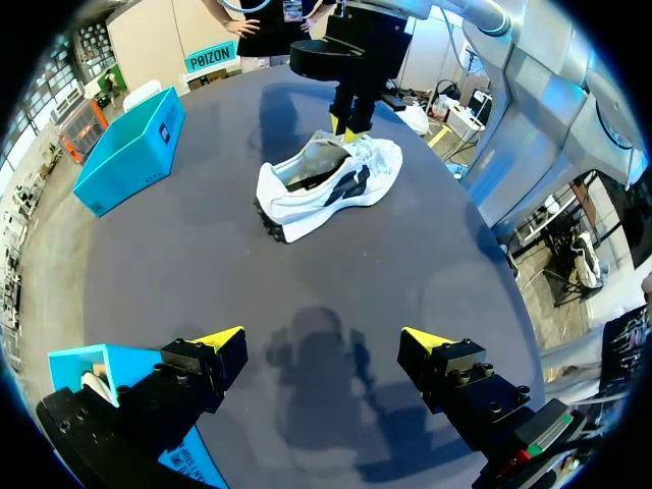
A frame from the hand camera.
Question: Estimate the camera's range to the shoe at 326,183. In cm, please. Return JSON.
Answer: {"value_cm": 27.9}

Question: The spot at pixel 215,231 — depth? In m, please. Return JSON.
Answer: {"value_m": 0.343}

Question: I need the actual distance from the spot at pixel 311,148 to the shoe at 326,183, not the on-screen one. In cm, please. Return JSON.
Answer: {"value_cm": 6.6}

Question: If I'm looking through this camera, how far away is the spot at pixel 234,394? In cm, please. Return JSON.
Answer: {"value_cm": 23.5}

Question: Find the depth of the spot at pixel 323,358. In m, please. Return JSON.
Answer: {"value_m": 0.265}

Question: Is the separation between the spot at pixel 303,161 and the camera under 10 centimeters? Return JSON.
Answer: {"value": false}

